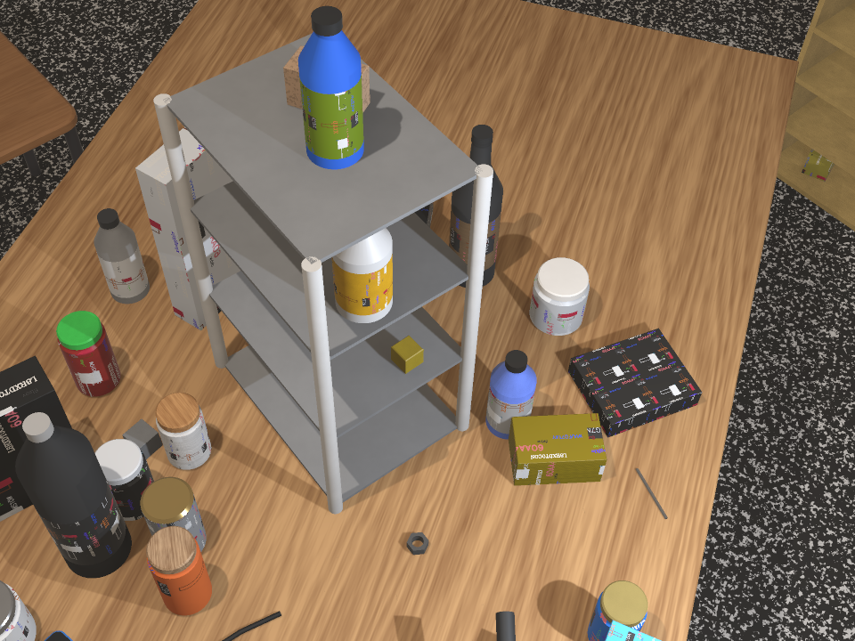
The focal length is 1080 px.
1. What's the depth of the bottle at x=331, y=93 in this frame, in feet? Number only.
3.5
2. Tell me whether point x=77, y=140 is closer to the camera than the jar at x=183, y=431.
no
3. Am I right that point x=241, y=95 is closer to the camera than the nut at x=414, y=548, or not?
yes
4. The box at x=557, y=449 — depth, in feet? Number only.
4.9
5. Estimate the distance between the camera and point x=554, y=328. Measure in feet. Number only.
5.4
6. Let me know the depth of point x=263, y=20. Measure in feet. Number only.
7.0
7. Where along the depth axis is point x=180, y=417, counting from the camera, in feet? Number only.
4.7
8. Say the depth of point x=142, y=468. Measure in feet. Number only.
4.6
